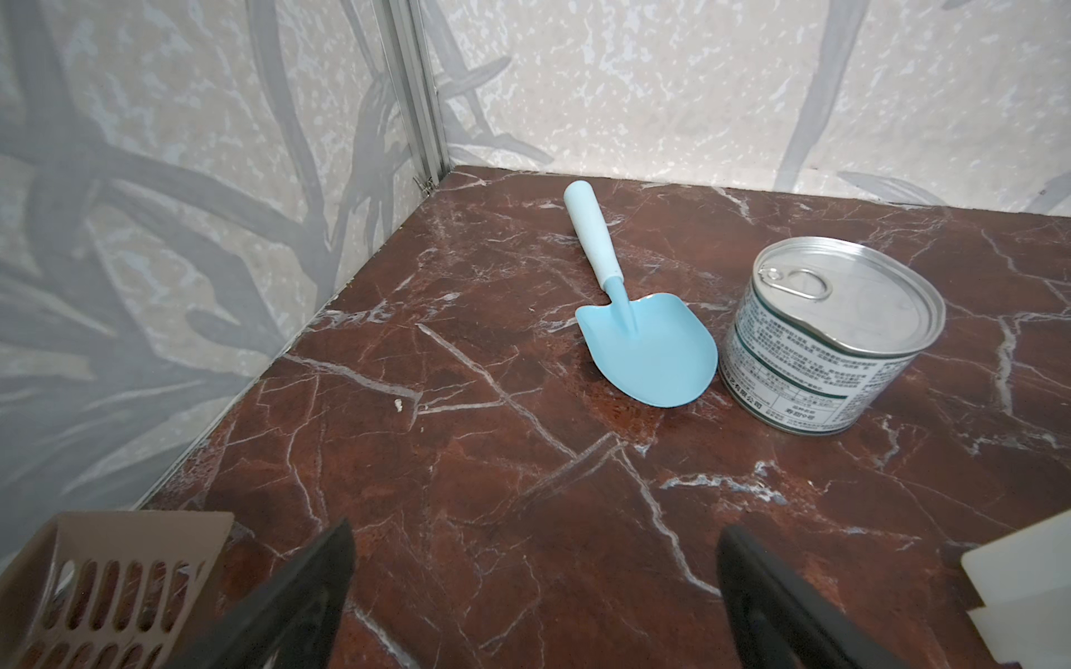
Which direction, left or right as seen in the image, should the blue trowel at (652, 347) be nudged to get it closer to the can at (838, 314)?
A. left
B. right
B
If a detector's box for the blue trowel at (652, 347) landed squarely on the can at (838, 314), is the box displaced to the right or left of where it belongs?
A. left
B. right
B
